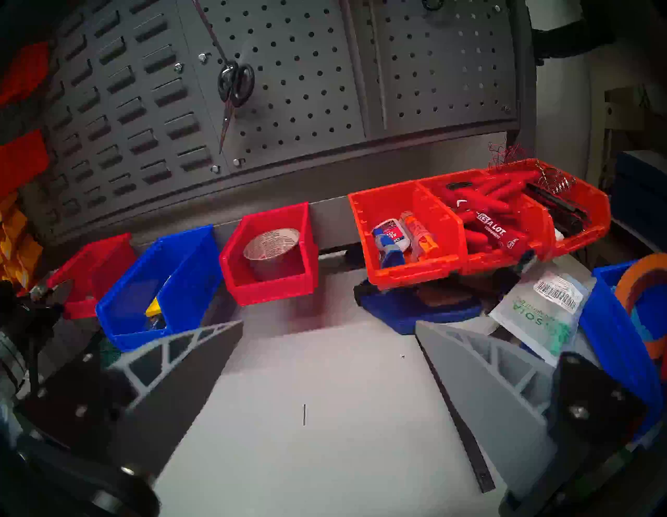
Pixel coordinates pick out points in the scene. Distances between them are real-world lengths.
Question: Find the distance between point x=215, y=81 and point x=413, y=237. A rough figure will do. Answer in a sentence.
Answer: As the crow flies, point x=215, y=81 to point x=413, y=237 is 339 mm.

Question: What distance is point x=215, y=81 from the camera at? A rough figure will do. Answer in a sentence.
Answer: From the lens, point x=215, y=81 is about 314 mm away.

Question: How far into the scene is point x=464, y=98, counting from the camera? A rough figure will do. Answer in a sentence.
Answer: The distance from the camera to point x=464, y=98 is 333 mm.

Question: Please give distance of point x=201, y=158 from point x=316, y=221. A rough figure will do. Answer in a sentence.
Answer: distance from point x=201, y=158 to point x=316, y=221 is roughly 200 mm

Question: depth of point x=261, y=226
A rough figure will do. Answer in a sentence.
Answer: The estimated depth of point x=261, y=226 from the camera is 389 mm.

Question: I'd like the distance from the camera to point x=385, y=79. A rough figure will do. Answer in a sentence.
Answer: The distance from the camera to point x=385, y=79 is 319 mm.

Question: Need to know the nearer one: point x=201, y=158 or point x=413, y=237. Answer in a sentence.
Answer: Between point x=201, y=158 and point x=413, y=237, the one more in the foreground is point x=413, y=237.

